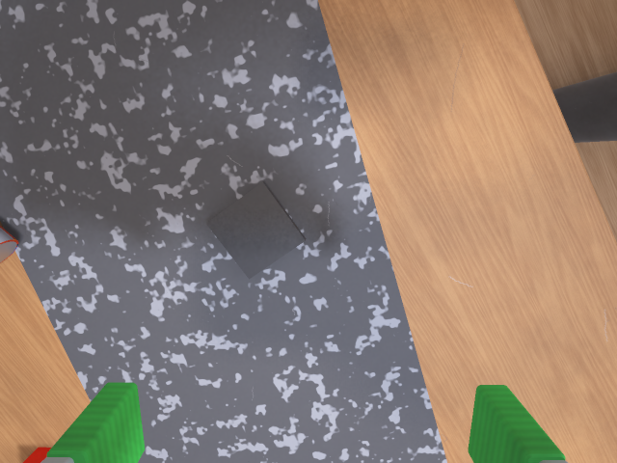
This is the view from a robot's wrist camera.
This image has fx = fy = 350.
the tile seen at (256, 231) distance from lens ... 23.9 centimetres
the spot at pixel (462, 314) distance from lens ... 25.3 centimetres
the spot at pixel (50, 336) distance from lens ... 26.9 centimetres
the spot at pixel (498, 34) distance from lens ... 21.4 centimetres
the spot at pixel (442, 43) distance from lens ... 21.6 centimetres
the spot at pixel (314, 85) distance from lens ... 22.3 centimetres
